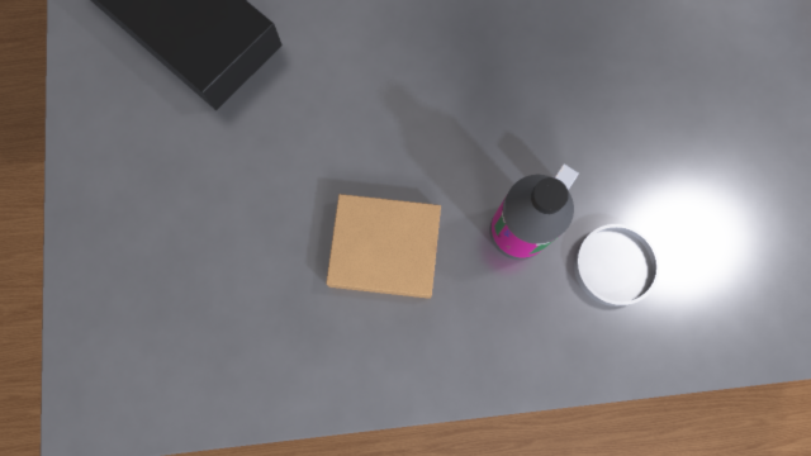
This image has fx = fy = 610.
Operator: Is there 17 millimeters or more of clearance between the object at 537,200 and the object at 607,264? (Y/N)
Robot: Y
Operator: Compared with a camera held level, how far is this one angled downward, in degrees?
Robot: 78 degrees
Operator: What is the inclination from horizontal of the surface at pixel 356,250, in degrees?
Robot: 0 degrees
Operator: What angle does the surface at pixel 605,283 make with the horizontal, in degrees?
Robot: 0 degrees
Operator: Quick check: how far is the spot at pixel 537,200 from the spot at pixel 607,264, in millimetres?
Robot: 184 millimeters
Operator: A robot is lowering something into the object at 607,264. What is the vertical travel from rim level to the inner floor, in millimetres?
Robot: 13 millimeters
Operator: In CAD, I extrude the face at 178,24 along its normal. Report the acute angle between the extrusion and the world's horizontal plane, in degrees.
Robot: 90 degrees
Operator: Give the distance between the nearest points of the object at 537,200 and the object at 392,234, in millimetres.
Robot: 57 millimeters
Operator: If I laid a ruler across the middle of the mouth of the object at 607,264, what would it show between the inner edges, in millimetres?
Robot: 81 millimeters
